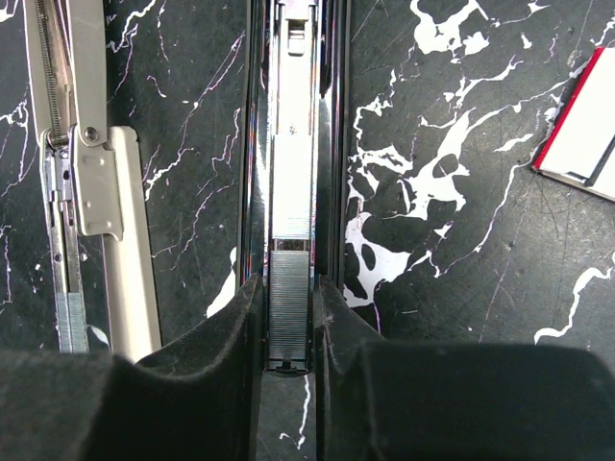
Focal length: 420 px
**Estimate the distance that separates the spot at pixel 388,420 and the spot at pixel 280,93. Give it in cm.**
They're about 11.1 cm apart.

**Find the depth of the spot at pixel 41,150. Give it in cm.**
The spot at pixel 41,150 sits about 17.3 cm away.

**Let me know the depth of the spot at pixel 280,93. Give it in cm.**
Close to 13.0 cm.

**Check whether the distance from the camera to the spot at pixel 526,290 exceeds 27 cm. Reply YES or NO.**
NO

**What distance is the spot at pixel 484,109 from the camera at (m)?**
0.140 m.

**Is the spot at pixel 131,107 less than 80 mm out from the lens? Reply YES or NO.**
NO

